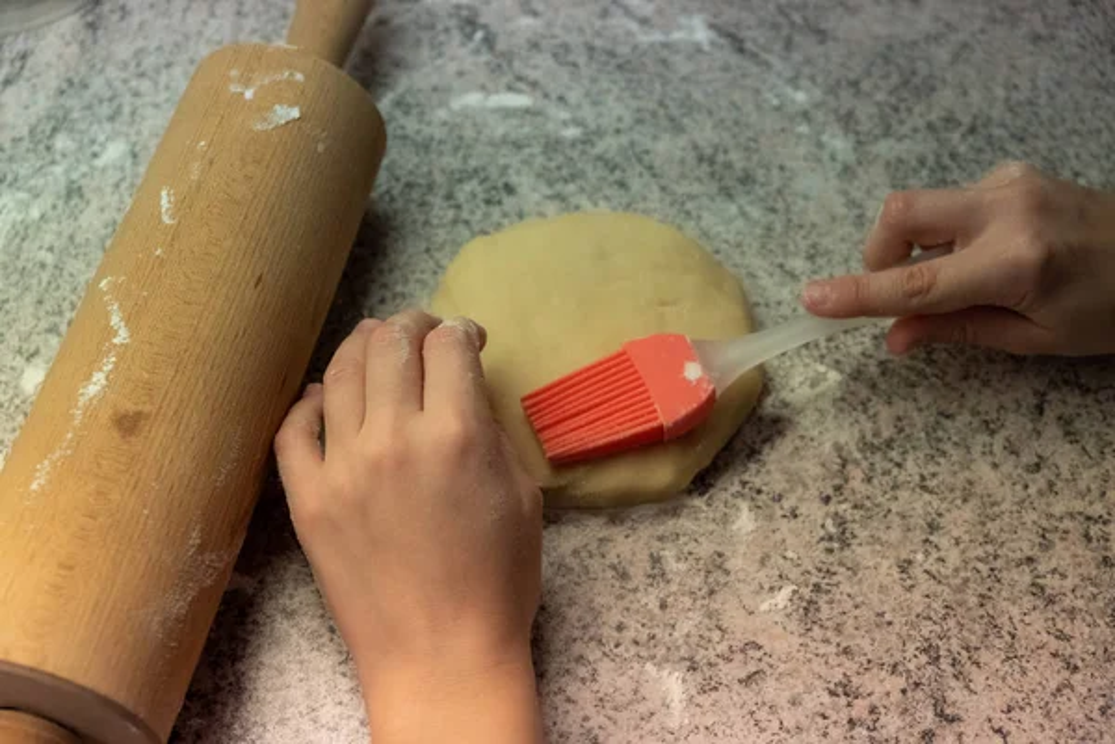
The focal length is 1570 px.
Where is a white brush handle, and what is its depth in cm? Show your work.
Location: (779, 339)
Endpoints: (705, 371), (950, 252)
Apparent size = sqrt((950 - 705)^2 + (371 - 252)^2) = 272 px
Physical size ≈ 9.9 cm
Distance from the camera = focal length * physical size / apparent size = 1570 * 9.9 / 272 = 57.1 cm
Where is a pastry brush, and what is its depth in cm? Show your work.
Location: (656, 387)
Endpoints: (537, 432), (943, 250)
Apparent size = sqrt((943 - 537)^2 + (432 - 250)^2) = 445 px
Physical size ≈ 15.8 cm
Distance from the camera = focal length * physical size / apparent size = 1570 * 15.8 / 445 = 55.7 cm
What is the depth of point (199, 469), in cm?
50.9
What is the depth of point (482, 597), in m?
0.508
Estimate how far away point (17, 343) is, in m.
0.601
